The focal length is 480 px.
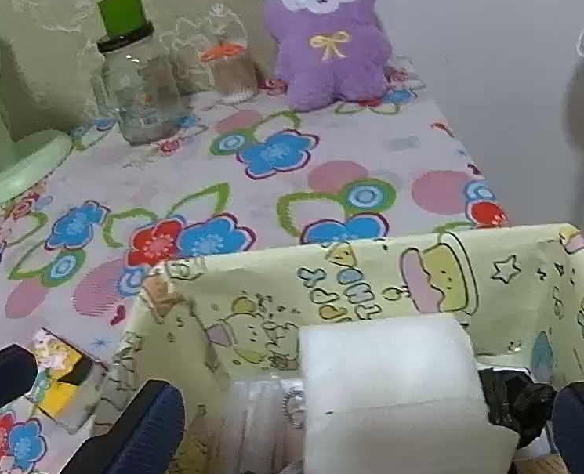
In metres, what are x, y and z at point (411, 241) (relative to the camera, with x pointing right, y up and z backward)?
(0.050, -0.002, -0.198)

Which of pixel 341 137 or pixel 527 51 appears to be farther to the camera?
pixel 527 51

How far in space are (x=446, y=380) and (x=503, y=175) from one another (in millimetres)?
705

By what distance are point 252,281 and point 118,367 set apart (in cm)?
7.1

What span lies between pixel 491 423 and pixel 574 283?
2.73 inches

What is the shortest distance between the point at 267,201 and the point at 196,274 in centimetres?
21.1

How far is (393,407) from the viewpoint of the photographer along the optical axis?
170 millimetres

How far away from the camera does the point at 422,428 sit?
6.32 inches

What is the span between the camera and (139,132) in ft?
1.857

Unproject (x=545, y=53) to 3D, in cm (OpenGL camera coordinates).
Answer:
(38.6, 29.5, -64.4)

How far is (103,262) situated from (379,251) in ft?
0.952

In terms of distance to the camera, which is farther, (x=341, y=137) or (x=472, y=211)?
(x=341, y=137)

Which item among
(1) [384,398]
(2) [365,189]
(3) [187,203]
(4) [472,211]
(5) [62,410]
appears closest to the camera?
(1) [384,398]

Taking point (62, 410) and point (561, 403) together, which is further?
point (62, 410)

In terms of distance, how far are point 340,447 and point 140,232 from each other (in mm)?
319

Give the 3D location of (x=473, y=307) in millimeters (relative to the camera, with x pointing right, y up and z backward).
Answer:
(83, -33, -210)

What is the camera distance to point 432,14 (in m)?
0.617

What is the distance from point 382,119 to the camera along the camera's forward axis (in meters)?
0.503

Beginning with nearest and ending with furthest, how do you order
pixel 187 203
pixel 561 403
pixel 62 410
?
1. pixel 561 403
2. pixel 62 410
3. pixel 187 203

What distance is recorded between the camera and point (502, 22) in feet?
2.028

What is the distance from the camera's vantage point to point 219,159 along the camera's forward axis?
504 millimetres

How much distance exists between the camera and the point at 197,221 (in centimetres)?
42.1

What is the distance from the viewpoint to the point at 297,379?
250 mm
